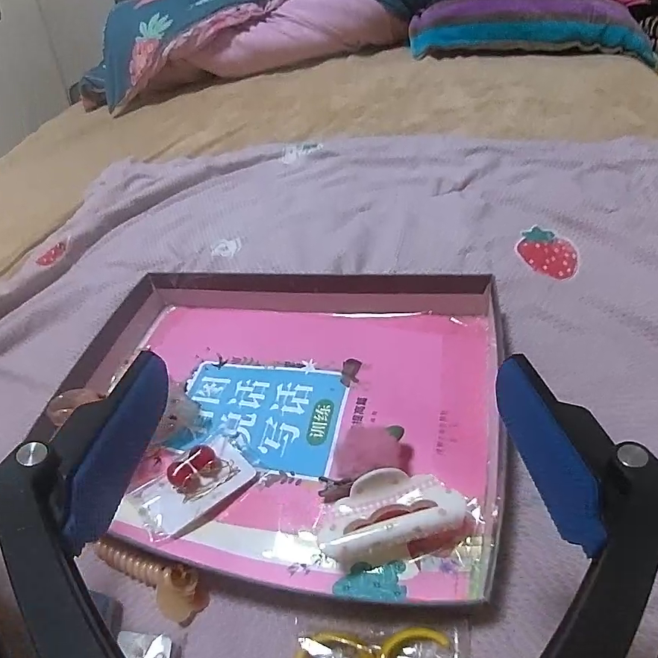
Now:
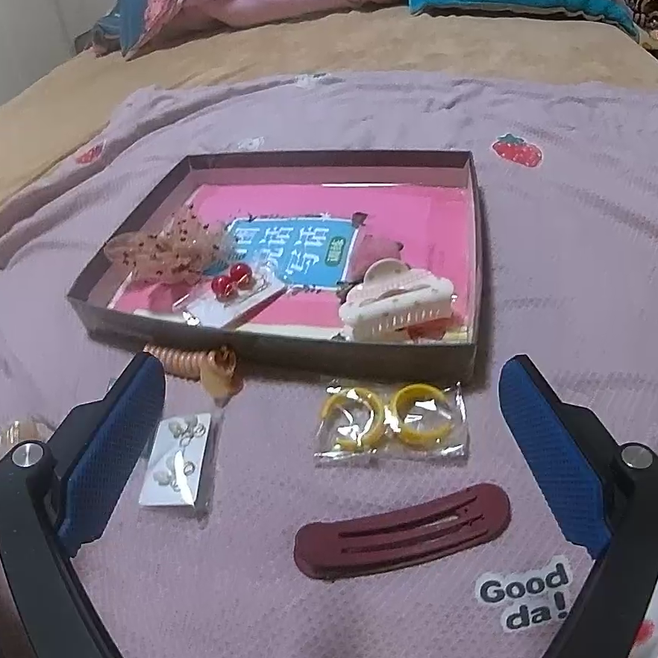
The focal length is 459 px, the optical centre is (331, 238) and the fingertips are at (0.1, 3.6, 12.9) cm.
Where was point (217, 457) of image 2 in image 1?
out of view
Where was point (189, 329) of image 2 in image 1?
[142, 537]
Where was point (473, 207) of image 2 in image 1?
[495, 347]
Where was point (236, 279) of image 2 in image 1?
[199, 466]
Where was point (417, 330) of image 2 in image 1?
[419, 544]
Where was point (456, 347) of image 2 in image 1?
[465, 601]
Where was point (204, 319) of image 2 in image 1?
[160, 516]
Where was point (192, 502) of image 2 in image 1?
out of view
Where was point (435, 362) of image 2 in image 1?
[436, 612]
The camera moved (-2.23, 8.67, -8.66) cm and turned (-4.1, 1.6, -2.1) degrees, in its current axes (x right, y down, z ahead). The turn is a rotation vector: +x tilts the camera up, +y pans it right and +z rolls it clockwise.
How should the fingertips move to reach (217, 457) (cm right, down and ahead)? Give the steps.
Same point in image 1: out of view, so can't triangulate
Depth ≈ 23.9 cm
Right of the camera ≈ -6.6 cm
Down from the camera ≈ 12.8 cm
From the fingertips = (right, down, depth) - fingertips = (-6.6, 12.8, 23.9) - (0.1, 3.6, 12.9) = (-6.7, 9.2, 11.0) cm
Is that point where the fingertips would close? no
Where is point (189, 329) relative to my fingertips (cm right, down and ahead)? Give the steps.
Same point in image 1: (142, 537)
Lens distortion: too large to triangulate
Depth ≈ 28.4 cm
Right of the camera ≈ -9.3 cm
Down from the camera ≈ 5.9 cm
From the fingertips = (right, down, depth) - fingertips = (-9.3, 5.9, 28.4) - (0.1, 3.6, 12.9) = (-9.4, 2.3, 15.5) cm
Is that point where the fingertips would close? no
